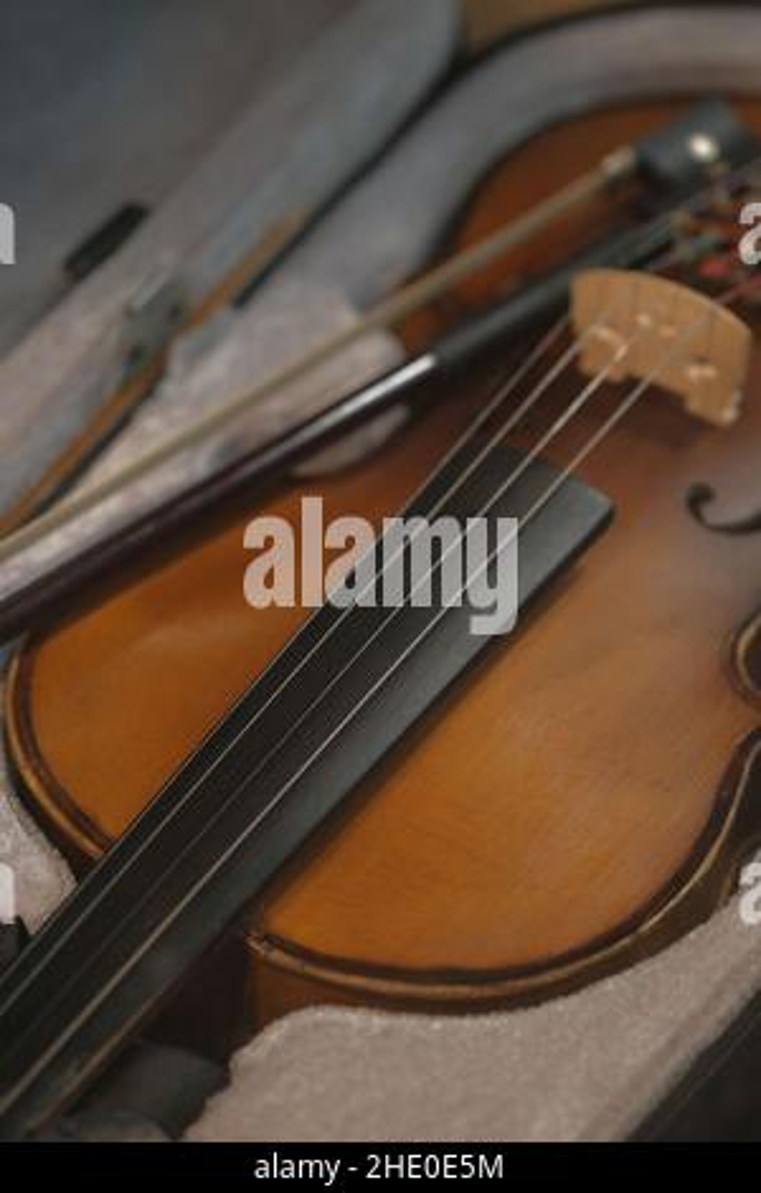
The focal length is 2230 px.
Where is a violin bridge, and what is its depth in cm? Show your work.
Location: (663, 338)
Endpoints: (572, 290), (747, 384)
Apparent size = √((747 - 572)² + (384 - 290)²) = 199 px
Physical size ≈ 4.0 cm
Distance from the camera = focal length · physical size / apparent size = 2230 · 4.0 / 199 = 44.8 cm
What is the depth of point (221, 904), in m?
0.379
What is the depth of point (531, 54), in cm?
52.8
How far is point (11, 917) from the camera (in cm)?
39.2
